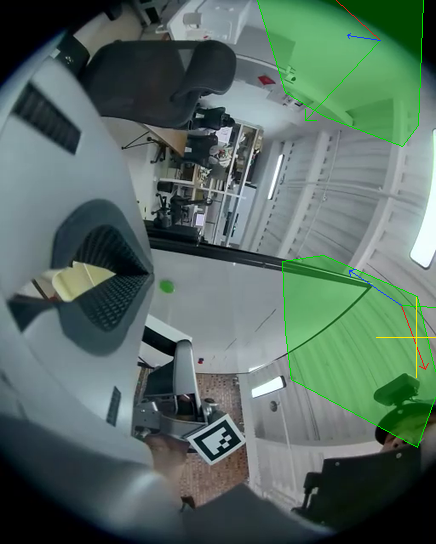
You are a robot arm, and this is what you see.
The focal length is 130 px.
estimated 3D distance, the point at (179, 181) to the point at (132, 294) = 3133 millimetres
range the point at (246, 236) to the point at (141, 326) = 4454 millimetres
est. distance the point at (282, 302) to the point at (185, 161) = 2553 millimetres
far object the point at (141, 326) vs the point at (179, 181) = the point at (179, 181)
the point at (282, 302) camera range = 309 millimetres
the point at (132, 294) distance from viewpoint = 77 millimetres
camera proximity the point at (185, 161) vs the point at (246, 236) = the point at (185, 161)
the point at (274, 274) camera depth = 250 millimetres
